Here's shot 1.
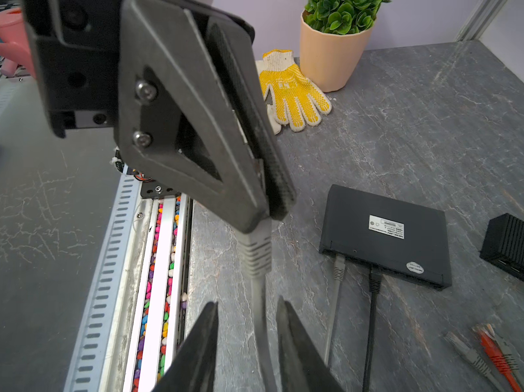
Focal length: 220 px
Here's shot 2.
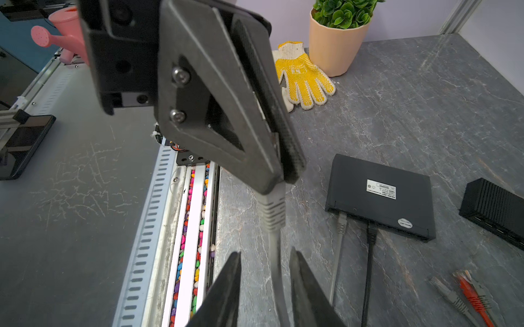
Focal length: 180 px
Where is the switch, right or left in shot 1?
right
